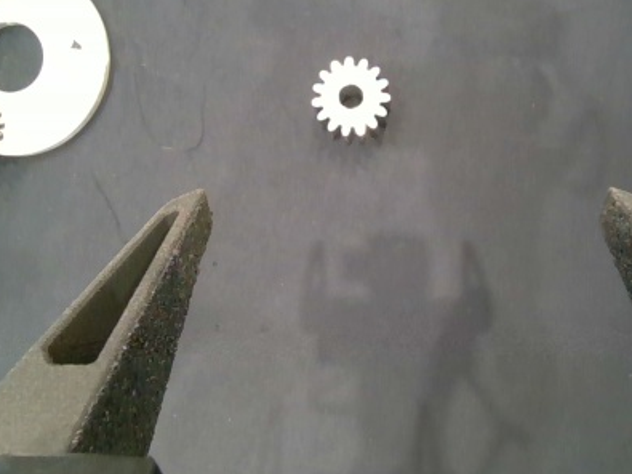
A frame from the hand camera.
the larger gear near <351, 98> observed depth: 34.9 cm
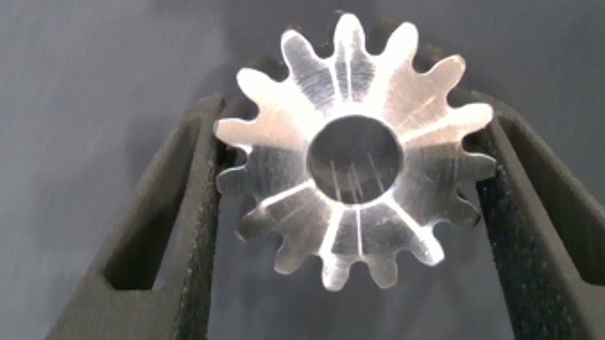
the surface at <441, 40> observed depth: 16.6 cm
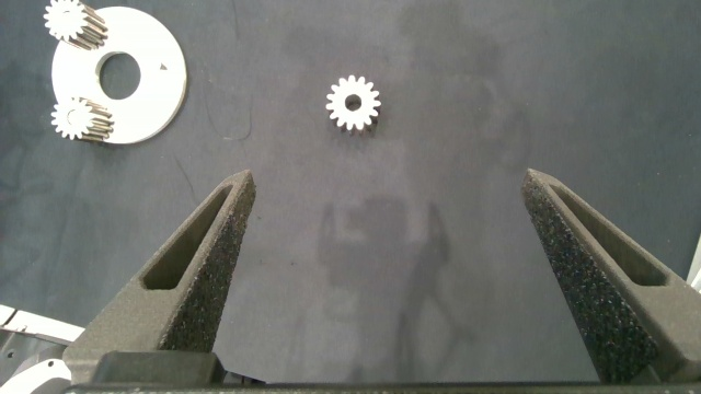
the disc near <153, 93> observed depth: 35.9 cm
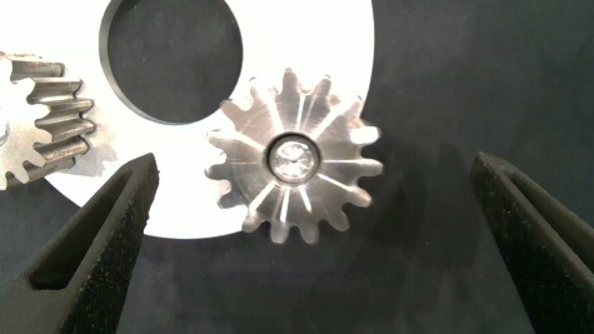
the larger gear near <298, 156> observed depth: 10.9 cm
